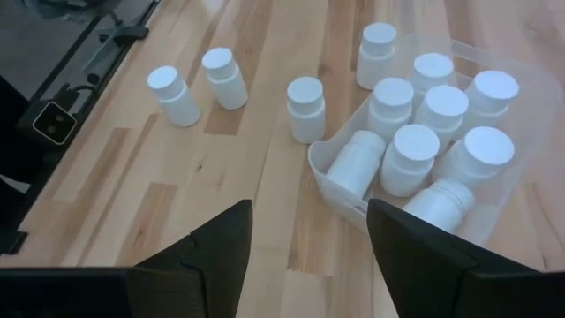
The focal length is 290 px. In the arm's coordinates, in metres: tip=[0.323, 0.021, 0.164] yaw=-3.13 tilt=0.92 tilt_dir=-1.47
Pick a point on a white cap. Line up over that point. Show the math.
White cap: at (165, 82)
Spot straight below the gripper: (317, 284)
Gap right in the picture ≈ -0.157 m
Gap up in the picture ≈ 0.200 m
Picture right, in the arm's axes = (cos(yaw), sin(yaw)) = (cos(-3.13), sin(-3.13)) = (-1.000, -0.012)
Picture up, in the arm's axes = (-sin(yaw), cos(yaw)) = (0.012, -1.000)
Move = gap right × picture right + gap up × picture up = -0.157 × (-1.000, -0.012) + 0.200 × (0.012, -1.000) = (0.159, -0.198) m
Goal = tip + move = (0.323, 0.021) + (0.159, -0.198) = (0.482, -0.177) m
Distance to move = √(0.159² + (-0.198)²) = 0.254 m
Lined up already (within 0.02 m)? 0.254 ≥ 0.02, so no
